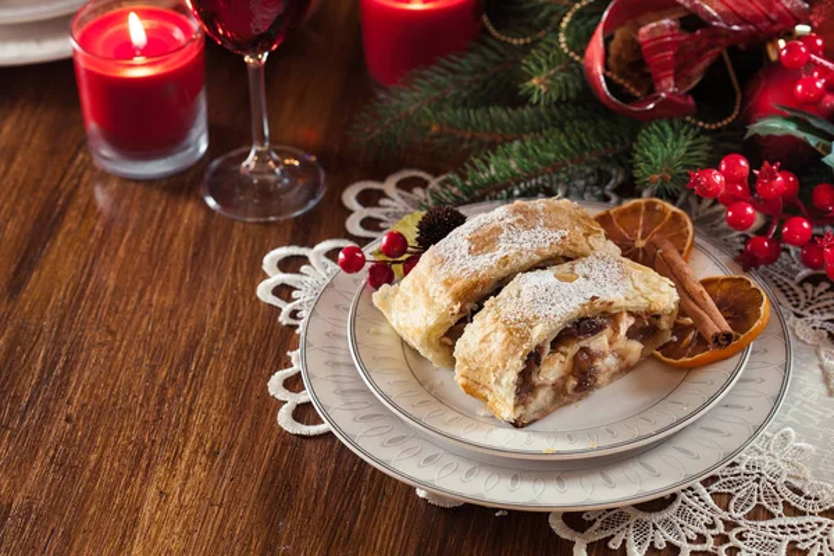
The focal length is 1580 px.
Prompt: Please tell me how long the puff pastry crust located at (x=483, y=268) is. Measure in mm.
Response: 120mm.

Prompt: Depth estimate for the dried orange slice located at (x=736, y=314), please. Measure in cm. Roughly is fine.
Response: 87cm.

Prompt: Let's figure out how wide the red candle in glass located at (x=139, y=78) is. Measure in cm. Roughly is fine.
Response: 8cm.

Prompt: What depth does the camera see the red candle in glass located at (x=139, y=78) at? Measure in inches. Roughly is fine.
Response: 39in.

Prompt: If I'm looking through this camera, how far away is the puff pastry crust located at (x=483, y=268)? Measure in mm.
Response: 837mm.

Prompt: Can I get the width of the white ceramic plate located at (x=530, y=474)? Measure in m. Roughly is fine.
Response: 0.22m.

